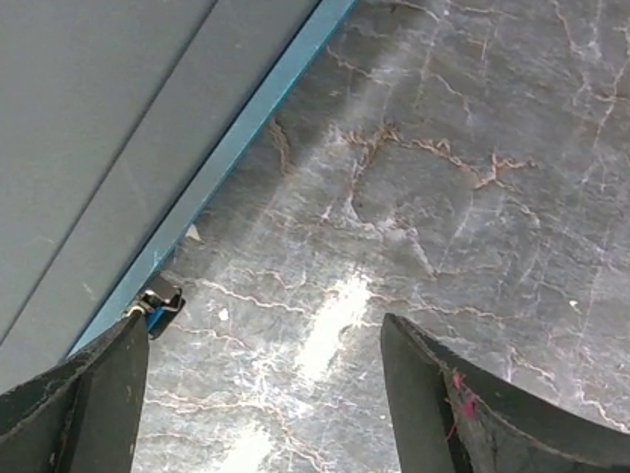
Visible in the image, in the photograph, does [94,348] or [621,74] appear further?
[621,74]

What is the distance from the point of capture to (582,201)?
0.160 metres

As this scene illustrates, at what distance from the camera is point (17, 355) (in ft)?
0.491

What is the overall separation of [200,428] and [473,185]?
4.96 inches

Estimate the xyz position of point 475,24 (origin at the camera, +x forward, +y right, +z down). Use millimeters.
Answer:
(148, 39, -52)

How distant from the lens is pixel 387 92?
157mm

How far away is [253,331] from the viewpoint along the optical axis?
19.0 cm

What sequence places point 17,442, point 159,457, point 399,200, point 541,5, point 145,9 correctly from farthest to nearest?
point 159,457
point 399,200
point 541,5
point 145,9
point 17,442

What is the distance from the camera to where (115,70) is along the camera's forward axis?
4.70 inches

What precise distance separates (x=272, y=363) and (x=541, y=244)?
9.0cm

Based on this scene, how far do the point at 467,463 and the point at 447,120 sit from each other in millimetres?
95

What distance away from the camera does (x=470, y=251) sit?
0.556 feet

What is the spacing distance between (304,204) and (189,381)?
0.255 feet

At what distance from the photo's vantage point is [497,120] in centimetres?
15.6

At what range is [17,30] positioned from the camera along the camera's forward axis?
120 mm

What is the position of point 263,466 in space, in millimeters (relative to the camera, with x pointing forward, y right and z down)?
(210, -19, 82)

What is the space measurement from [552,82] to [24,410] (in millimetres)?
137

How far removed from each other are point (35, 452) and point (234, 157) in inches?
2.71

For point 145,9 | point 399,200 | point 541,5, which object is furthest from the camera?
point 399,200

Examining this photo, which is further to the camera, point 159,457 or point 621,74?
point 159,457

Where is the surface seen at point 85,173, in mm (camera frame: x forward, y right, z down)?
(128, -51, -14)

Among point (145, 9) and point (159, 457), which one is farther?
point (159, 457)

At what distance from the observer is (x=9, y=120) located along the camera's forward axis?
127 mm
